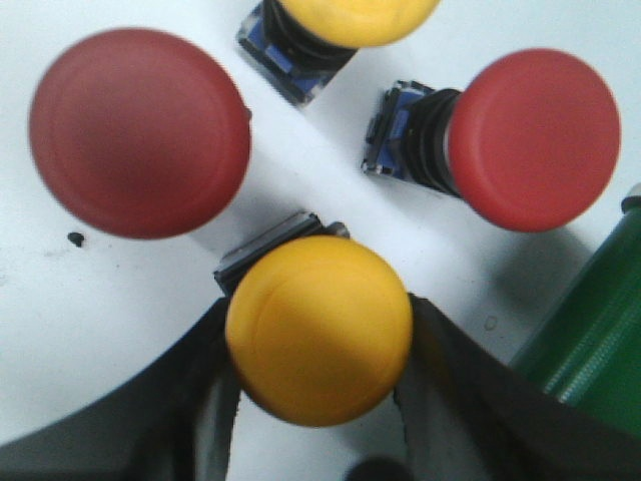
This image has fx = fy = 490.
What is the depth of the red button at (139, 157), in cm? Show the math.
Physical size ≈ 3.8 cm
Opposite edges: (139, 28), (139, 238)
Size in pixels = 238 - 28 = 210 px
Distance from the camera = focal length · physical size / size in pixels = 490 · 3.8 / 210 = 8.9 cm
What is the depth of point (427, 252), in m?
0.183
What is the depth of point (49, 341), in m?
0.160
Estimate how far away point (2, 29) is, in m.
0.151
